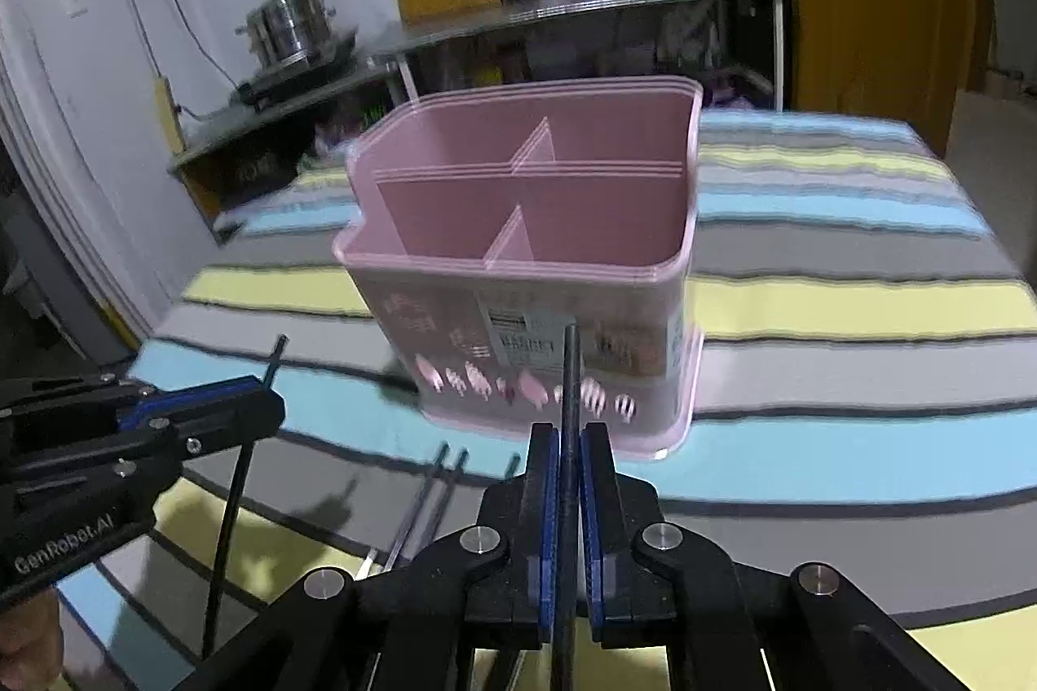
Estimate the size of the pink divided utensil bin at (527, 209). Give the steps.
Physical span ≈ 17.1 cm
Edges: (517, 85), (517, 436)
Apparent span = 436 − 85 = 351 px
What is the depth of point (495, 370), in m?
0.216
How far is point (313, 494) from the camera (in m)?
0.237
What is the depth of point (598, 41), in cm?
142.9
